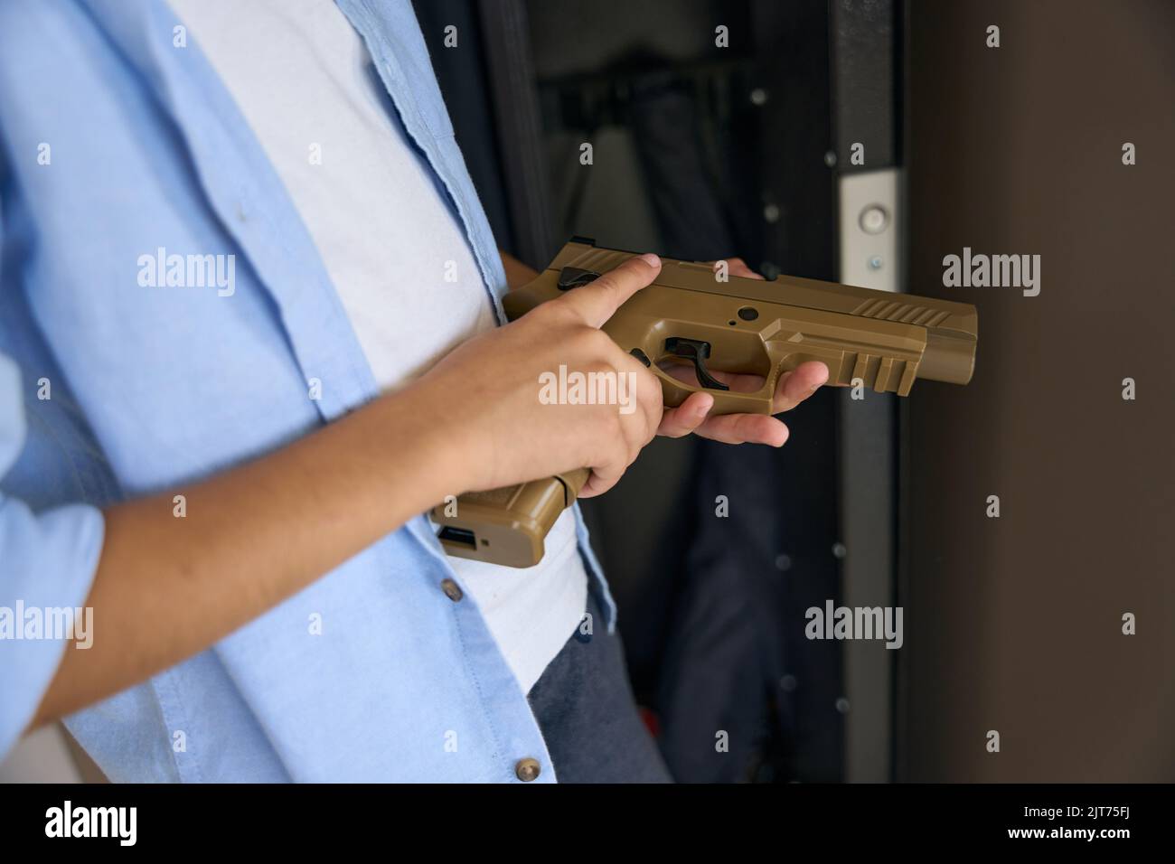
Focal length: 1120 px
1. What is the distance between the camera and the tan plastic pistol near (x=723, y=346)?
The tan plastic pistol near (x=723, y=346) lies at roughly 17.2 in from the camera.
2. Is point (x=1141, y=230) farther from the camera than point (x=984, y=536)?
no
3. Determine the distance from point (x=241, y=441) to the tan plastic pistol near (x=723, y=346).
Straight-line distance, point (x=241, y=441) to the tan plastic pistol near (x=723, y=346): 7.5 in.
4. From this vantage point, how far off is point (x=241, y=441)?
Point (x=241, y=441) appears at a camera distance of 13.1 in.
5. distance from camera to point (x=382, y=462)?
The z-distance from the camera to point (x=382, y=462) is 12.6 in.
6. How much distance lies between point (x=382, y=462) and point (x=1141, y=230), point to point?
A string stretched from point (x=382, y=462) to point (x=1141, y=230) would measure 13.2 in.
